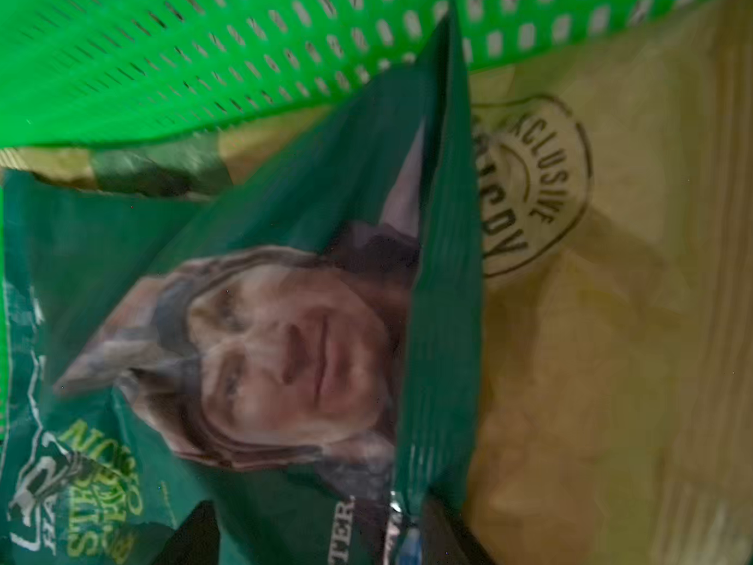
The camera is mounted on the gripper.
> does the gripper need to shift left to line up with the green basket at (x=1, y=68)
yes
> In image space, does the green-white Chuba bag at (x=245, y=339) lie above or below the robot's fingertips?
above
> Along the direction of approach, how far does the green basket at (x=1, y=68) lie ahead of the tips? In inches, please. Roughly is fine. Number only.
4
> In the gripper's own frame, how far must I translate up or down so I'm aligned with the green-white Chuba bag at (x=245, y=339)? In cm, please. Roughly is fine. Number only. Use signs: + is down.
-4
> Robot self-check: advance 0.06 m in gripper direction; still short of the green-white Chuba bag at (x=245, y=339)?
no
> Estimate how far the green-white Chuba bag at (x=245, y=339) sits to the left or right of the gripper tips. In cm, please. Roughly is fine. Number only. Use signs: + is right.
-2
